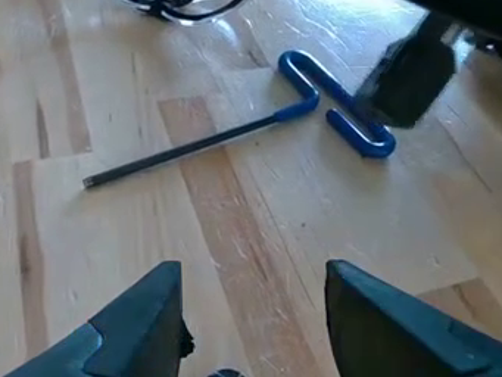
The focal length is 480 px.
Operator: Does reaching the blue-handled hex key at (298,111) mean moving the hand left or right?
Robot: Right.
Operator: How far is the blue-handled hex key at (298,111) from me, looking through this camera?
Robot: 29.9 cm.
